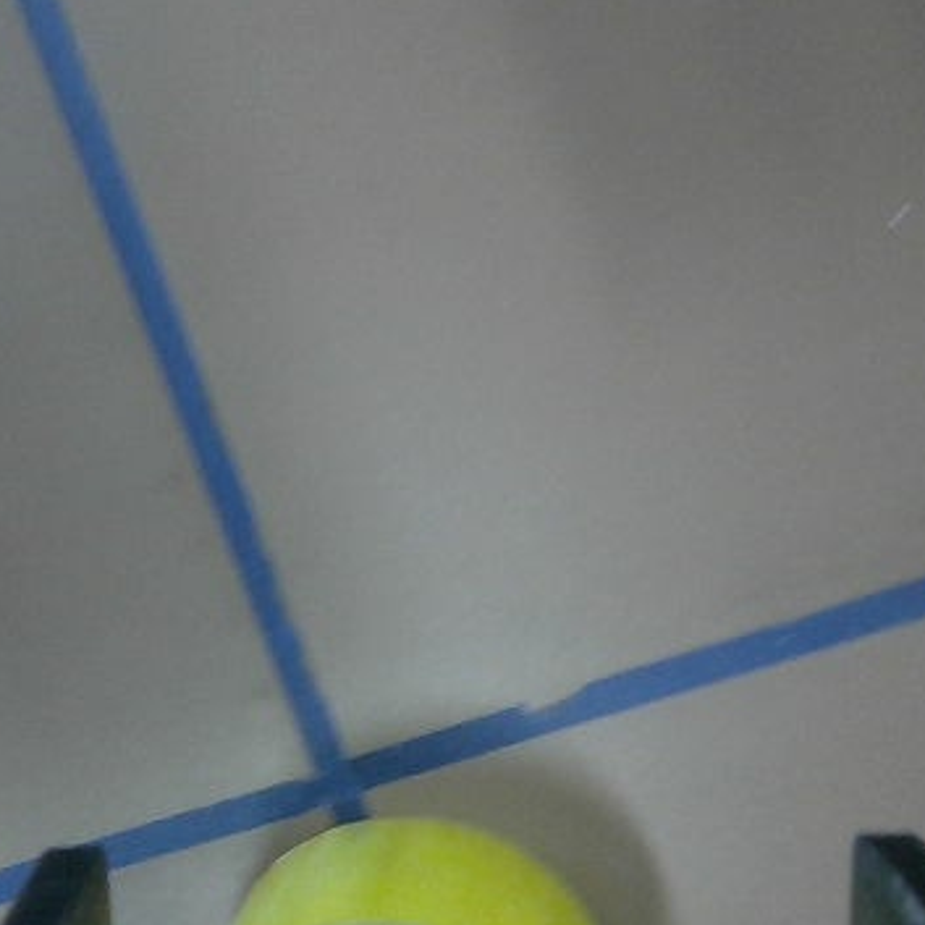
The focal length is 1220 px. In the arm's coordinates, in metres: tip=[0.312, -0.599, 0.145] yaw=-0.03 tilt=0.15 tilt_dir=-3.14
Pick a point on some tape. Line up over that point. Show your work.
Tape: at (433, 910)
Spot straight below the gripper: (521, 583)
Error right in the image ≈ -0.020 m
Error up in the image ≈ -0.071 m
Image right, in the arm's axes = (cos(yaw), sin(yaw)) = (cos(-0.03), sin(-0.03)) = (1.000, -0.030)
Image up, in the arm's axes = (-sin(yaw), cos(yaw)) = (0.030, 1.000)
Move = error right · image right + error up · image up = -0.020 · (1.000, -0.030) + (-0.071) · (0.030, 1.000) = (-0.022, -0.070) m
New position = tip + move = (0.312, -0.599) + (-0.022, -0.070) = (0.290, -0.669) m
Length of the move = √((-0.022)² + (-0.070)²) = 0.073 m
Lined up to begin with (within 0.02 m)? 0.073 ≥ 0.02, so no
